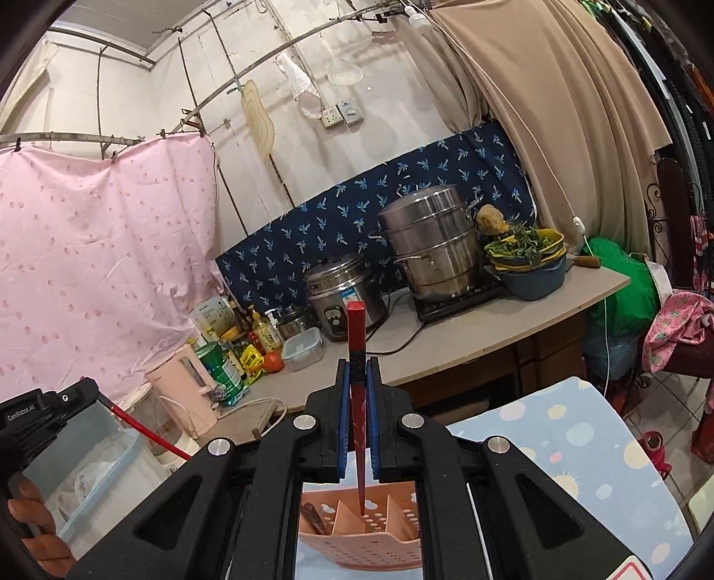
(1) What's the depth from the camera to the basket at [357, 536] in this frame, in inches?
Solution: Roughly 7.6 in from the viewpoint.
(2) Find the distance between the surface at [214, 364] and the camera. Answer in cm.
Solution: The surface at [214, 364] sits about 80.0 cm away.
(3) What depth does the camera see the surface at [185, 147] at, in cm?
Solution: About 98.6 cm.
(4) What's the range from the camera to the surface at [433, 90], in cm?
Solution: The surface at [433, 90] sits about 94.4 cm away.
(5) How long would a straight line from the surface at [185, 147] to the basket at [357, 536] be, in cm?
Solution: roughly 149.4 cm
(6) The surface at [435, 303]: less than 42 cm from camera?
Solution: nope
